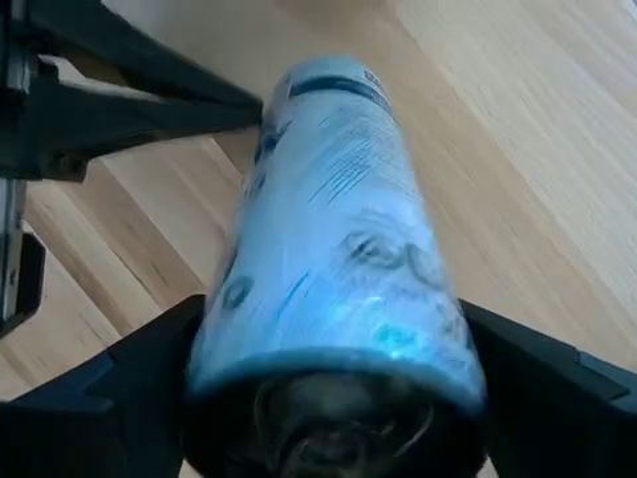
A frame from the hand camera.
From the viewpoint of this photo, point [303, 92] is 134 mm away.
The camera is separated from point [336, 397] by 66 mm.
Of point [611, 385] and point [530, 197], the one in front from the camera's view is point [611, 385].
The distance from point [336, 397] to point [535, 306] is 183 mm.
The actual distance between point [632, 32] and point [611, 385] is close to 212 mm.
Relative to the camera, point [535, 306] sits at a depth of 217 mm.
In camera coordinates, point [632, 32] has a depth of 208 mm.
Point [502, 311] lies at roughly 217 mm from the camera.
